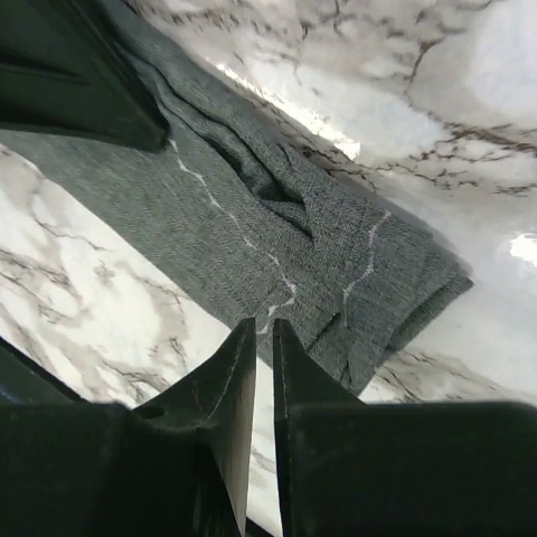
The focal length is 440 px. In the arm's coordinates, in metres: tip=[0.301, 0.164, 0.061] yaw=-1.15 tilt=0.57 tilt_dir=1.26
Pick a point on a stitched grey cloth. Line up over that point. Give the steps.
Stitched grey cloth: pixel (248, 226)
Spot straight below the gripper: (307, 279)
Error right in the image: about -0.027 m
Error up in the image: about 0.019 m
Image right, in the arm's axes = (cos(yaw), sin(yaw)) = (cos(-1.15), sin(-1.15)) = (0.408, -0.913)
Image up, in the arm's axes = (-sin(yaw), cos(yaw)) = (0.913, 0.408)
Move = error right * image right + error up * image up = -0.027 * (0.408, -0.913) + 0.019 * (0.913, 0.408) = (0.006, 0.032) m
New position = tip + move = (0.301, 0.164) + (0.006, 0.032) = (0.307, 0.196) m
Length of the move = sqrt(0.006^2 + 0.032^2) = 0.033 m
Lined up before the move (within 0.02 m)? 0.033 >= 0.02, so no
